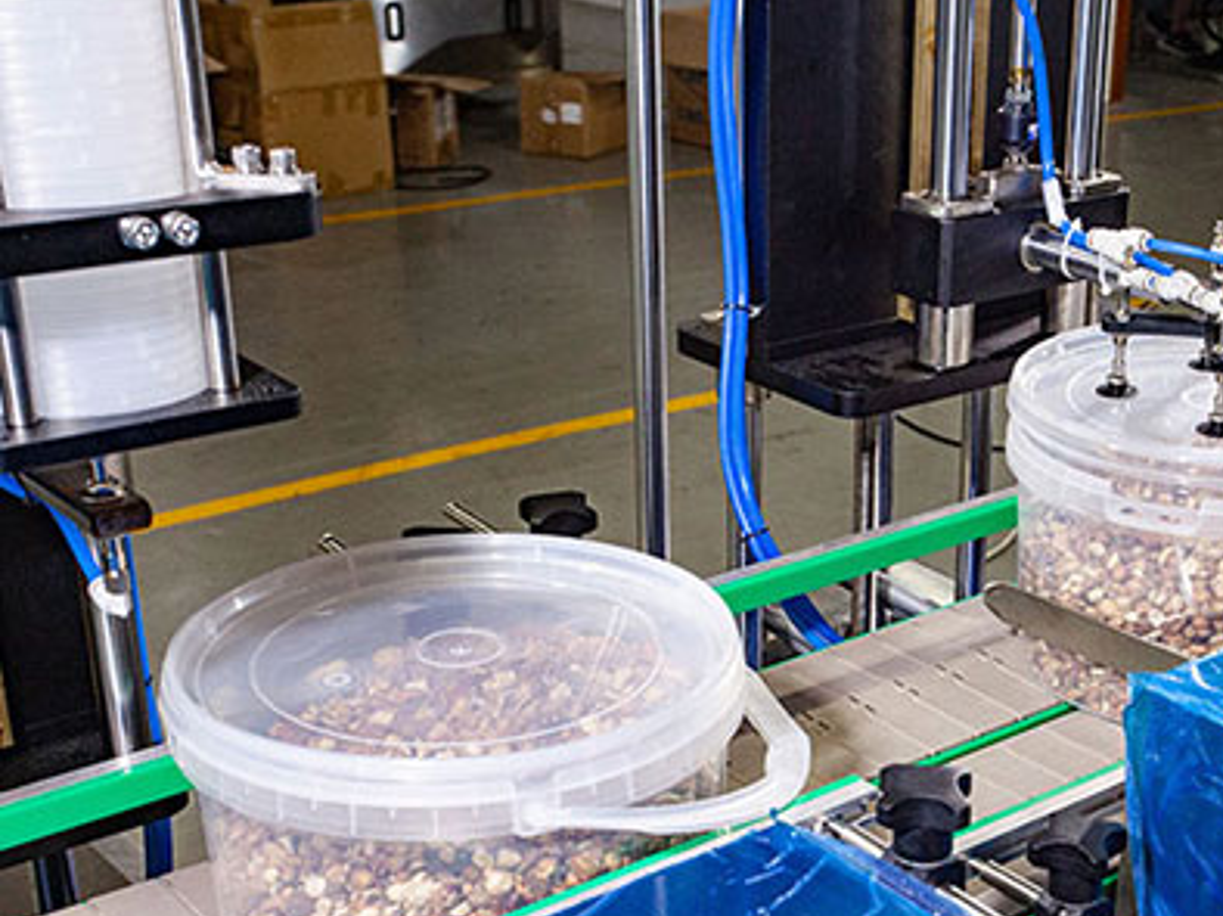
(1) camera to the clear plastic bucket with nuts at pixel (454,740) distance pls
Tell me briefly.
Solution: Estimated at 4.6 feet.
(2) What's the z-distance of the bucket handle at pixel (706,808) from the camera? Tell me briefly.
Solution: Maybe 4.4 feet.
(3) depth of point (94,187)
Tell me briefly.
Solution: About 4.9 feet.
